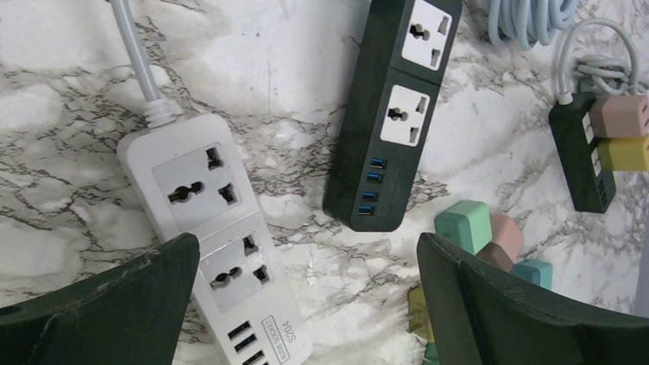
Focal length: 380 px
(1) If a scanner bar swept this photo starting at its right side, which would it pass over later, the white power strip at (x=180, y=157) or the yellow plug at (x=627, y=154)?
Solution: The white power strip
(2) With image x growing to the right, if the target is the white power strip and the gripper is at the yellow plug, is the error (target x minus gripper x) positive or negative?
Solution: Negative
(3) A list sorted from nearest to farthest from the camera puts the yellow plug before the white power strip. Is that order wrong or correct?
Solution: Wrong
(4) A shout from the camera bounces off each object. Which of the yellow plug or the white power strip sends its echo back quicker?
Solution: The white power strip
